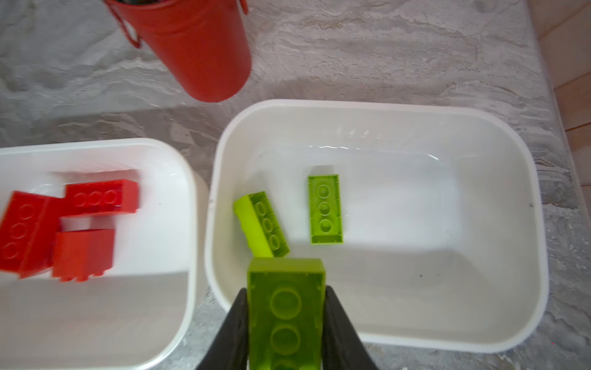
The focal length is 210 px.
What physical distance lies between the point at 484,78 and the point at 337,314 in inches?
12.01

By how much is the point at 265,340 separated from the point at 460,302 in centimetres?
18.9

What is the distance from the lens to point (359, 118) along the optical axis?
0.18 meters

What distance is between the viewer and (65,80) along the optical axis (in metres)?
0.26

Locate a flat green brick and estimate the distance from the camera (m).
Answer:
(324, 208), 0.209 m

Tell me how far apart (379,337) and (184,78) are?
0.26 metres

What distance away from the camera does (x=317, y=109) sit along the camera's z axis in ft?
0.56

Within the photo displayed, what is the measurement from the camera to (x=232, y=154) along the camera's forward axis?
0.18 m

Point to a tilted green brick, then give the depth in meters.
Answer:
[260,224], 0.192 meters

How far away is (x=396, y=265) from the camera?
0.674 feet

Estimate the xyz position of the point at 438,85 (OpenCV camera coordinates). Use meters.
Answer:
(0.177, -0.103, 0.236)

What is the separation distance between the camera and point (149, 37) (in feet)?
0.52

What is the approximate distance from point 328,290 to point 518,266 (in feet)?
0.57

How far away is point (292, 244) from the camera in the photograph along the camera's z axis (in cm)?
21.5

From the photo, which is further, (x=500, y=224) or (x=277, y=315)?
(x=500, y=224)

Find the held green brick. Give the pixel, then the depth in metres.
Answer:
[286, 313], 0.079 metres

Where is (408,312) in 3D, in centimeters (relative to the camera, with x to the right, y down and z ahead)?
(10.4, 10.1, 17.3)

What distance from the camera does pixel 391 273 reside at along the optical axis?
0.20 meters

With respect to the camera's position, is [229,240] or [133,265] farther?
[133,265]

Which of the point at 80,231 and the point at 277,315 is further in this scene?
the point at 80,231
